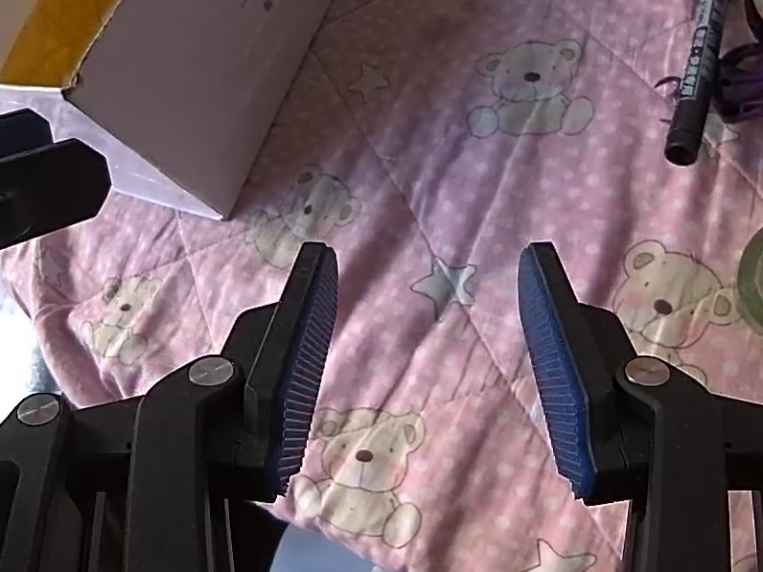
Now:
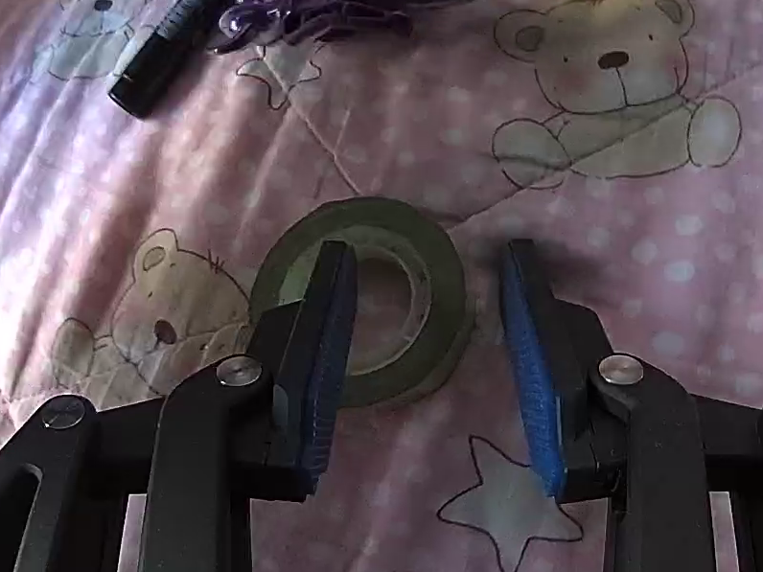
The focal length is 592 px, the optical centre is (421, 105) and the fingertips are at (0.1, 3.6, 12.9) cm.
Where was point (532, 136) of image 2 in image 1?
out of view
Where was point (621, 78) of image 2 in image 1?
out of view
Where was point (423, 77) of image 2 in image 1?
out of view
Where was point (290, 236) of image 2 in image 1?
[755, 240]
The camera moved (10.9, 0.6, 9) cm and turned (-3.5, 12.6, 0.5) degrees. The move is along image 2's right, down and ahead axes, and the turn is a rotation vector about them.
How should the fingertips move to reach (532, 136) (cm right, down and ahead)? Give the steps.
In image 1: out of view, so can't triangulate
Estimated depth ~ 13.7 cm
Right of the camera = (x - centre x) * depth / focal length = (532 - 421) * 13.7 / 592 = 2.6 cm
Down from the camera = (y - centre y) * depth / focal length = (136 - 105) * 13.7 / 592 = 0.7 cm
From the fingertips = (right, down, depth) - fingertips = (2.6, 0.7, 13.7) - (0.1, 3.6, 12.9) = (2.5, -2.9, 0.8) cm
Is that point where the fingertips would close? no
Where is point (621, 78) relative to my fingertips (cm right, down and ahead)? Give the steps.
In image 1: out of view, so can't triangulate
Estimated depth ~ 14.0 cm
Right of the camera ~ 4.9 cm
Down from the camera ~ -0.7 cm
From the fingertips = (right, down, depth) - fingertips = (4.9, -0.7, 14.0) - (0.1, 3.6, 12.9) = (4.8, -4.3, 1.1) cm
Is that point where the fingertips would close? no
